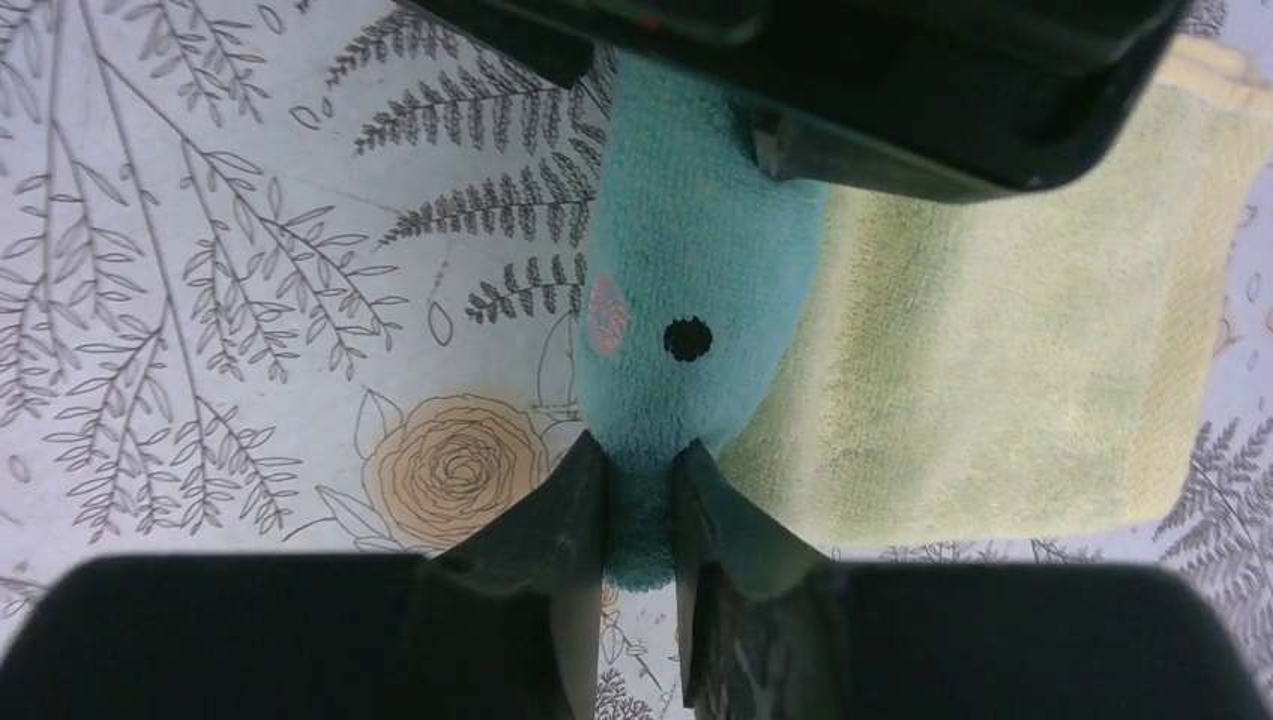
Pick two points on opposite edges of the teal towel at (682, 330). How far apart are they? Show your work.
Actual size ≈ 3.9 cm
Edges: (583, 314), (786, 348)
Size in pixels = √((786 − 583)² + (348 − 314)²) = 206 px
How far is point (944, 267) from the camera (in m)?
0.153
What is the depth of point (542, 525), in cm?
9.0
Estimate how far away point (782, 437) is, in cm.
15.9
